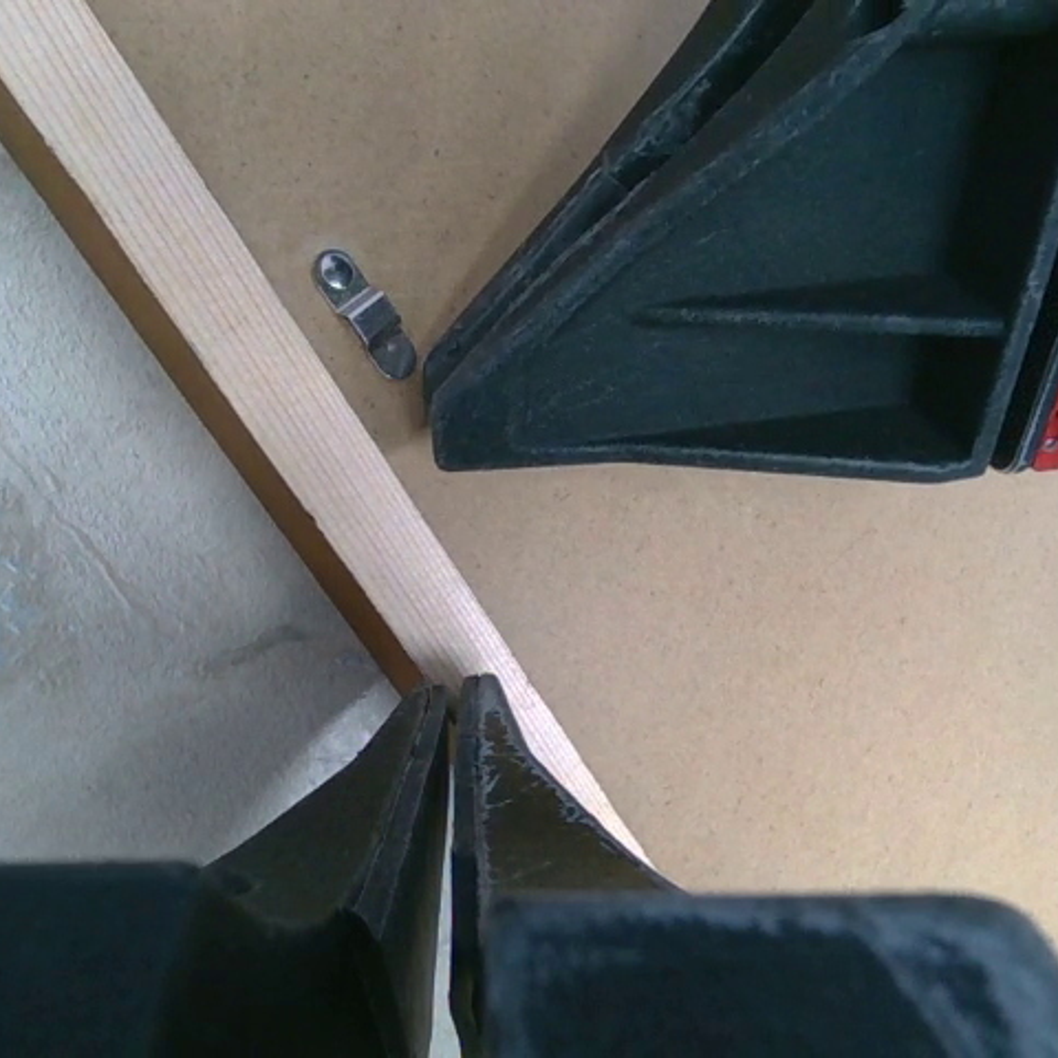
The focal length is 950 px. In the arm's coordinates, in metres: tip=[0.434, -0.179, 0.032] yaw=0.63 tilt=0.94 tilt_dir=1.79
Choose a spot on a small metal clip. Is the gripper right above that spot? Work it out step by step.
Small metal clip: pixel (358, 303)
Going straight down, the gripper lands at: (407, 681)
Offset right in the image: about -0.013 m
Offset up in the image: about 0.062 m
Image right, in the arm's axes = (cos(yaw), sin(yaw)) = (cos(0.63), sin(0.63)) = (0.808, 0.589)
Image up, in the arm's axes = (-sin(yaw), cos(yaw)) = (-0.589, 0.808)
Move = offset right * image right + offset up * image up = -0.013 * (0.808, 0.589) + 0.062 * (-0.589, 0.808) = (-0.047, 0.042) m
Target = tip + move = (0.434, -0.179) + (-0.047, 0.042) = (0.387, -0.137) m
Distance to move = sqrt((-0.047)^2 + 0.042^2) = 0.063 m
Lined up (within 0.02 m)? 0.063 >= 0.02, so no
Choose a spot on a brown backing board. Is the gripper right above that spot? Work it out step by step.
Brown backing board: pixel (845, 737)
Going straight down, the gripper lands at: (407, 681)
Offset right in the image: about 0.107 m
Offset up in the image: about -0.020 m
Image right, in the arm's axes = (cos(yaw), sin(yaw)) = (cos(0.63), sin(0.63)) = (0.808, 0.589)
Image up, in the arm's axes = (-sin(yaw), cos(yaw)) = (-0.589, 0.808)
Move = offset right * image right + offset up * image up = 0.107 * (0.808, 0.589) + (-0.020) * (-0.589, 0.808) = (0.098, 0.047) m
Target = tip + move = (0.434, -0.179) + (0.098, 0.047) = (0.532, -0.132) m
Distance to move = sqrt(0.098^2 + 0.047^2) = 0.109 m
Lined up (within 0.02 m)? 0.109 >= 0.02, so no
